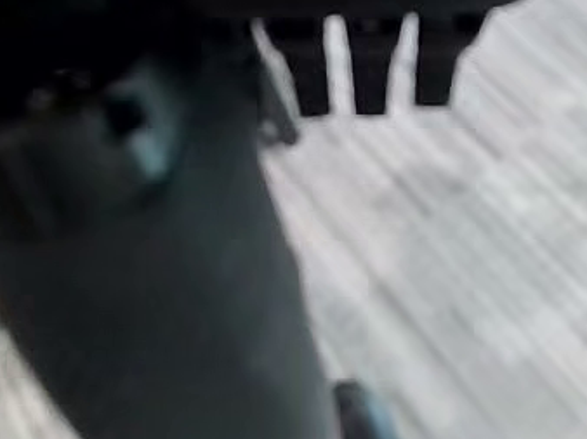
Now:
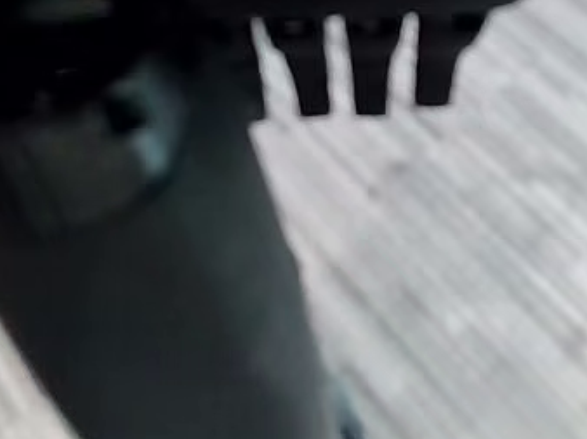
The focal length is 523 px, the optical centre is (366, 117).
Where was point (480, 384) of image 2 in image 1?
[536, 421]
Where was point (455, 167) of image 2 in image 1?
[514, 189]
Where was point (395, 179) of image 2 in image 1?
[450, 199]
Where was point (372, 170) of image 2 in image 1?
[426, 189]
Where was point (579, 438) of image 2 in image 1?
out of view
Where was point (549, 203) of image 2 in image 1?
out of view
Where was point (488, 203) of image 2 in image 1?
[549, 229]
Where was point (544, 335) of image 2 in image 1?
out of view
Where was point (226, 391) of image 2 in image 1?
on the gripper
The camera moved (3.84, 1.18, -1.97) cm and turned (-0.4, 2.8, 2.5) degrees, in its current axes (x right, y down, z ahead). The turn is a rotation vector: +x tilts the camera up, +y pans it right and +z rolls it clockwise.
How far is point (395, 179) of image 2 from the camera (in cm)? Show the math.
Same point in image 1: (450, 199)
Lens distortion: small
With the camera's turn undone = (450, 199) rotated by (0.4, -2.8, -2.5) degrees = (427, 192)
Parallax in x = 427 − 395 = 32 px
Pixels from centre = 427 − 366 = 61 px
Depth = (focal length × move right − pixels from centre × move ahead) / parallax = (523 × 3.84 − 61 × (-1.97)) / 32 = (2008.32 − (-120.17)) / 32 = 2128.49 / 32 = 66.5 cm
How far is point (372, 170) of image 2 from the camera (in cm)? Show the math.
Same point in image 1: (426, 189)
Lens distortion: small
With the camera's turn undone = (426, 189) rotated by (0.4, -2.8, -2.5) degrees = (403, 183)
Parallax in x = 403 − 372 = 31 px
Pixels from centre = 403 − 366 = 37 px
Depth = (focal length × move right − pixels from centre × move ahead) / parallax = (523 × 3.84 − 37 × (-1.97)) / 31 = (2008.32 − (-72.89)) / 31 = 2081.21 / 31 = 67.1 cm
